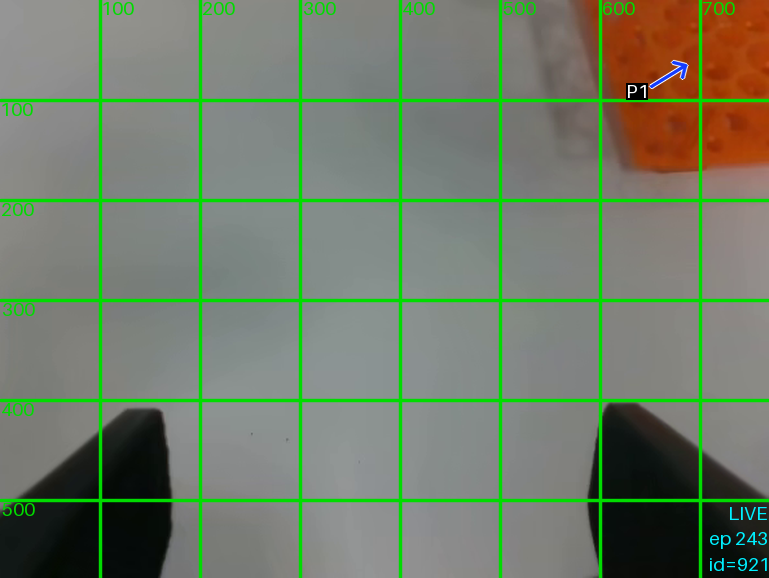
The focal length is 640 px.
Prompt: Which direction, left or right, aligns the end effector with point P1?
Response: right

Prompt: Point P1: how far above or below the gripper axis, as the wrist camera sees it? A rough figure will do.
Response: up 44 mm

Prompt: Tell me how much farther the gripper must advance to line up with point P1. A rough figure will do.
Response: 244 mm

